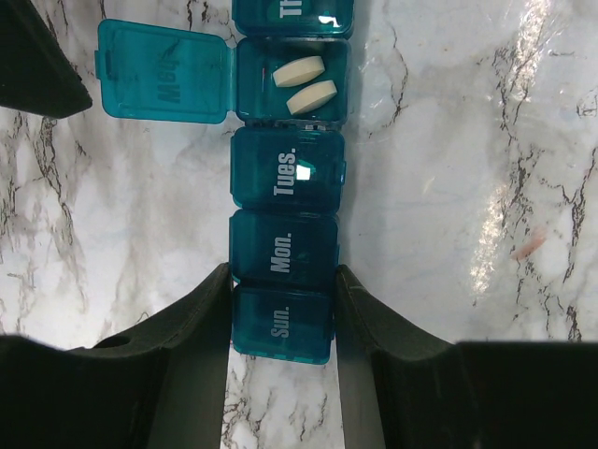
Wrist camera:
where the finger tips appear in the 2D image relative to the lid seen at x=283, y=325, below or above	above
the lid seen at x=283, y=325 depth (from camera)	13.6 centimetres
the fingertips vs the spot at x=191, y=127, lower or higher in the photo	lower
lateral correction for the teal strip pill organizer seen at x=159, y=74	left
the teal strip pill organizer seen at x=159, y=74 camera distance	11.5 centimetres
